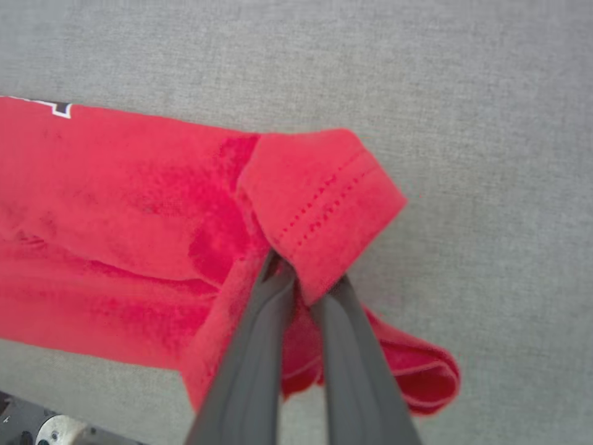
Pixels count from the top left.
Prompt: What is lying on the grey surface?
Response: A piece of red fabric

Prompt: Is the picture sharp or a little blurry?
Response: A little blurry

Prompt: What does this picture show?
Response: Two dark gripper fingers are at a bunched-up piece of red fabric with a line of stitching, lying on a plain grey surface.

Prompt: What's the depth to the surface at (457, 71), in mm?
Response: Roughly 150mm from the viewpoint.

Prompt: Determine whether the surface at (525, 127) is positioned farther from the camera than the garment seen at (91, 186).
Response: No

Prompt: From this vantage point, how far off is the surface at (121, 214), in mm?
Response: 166mm from the camera.

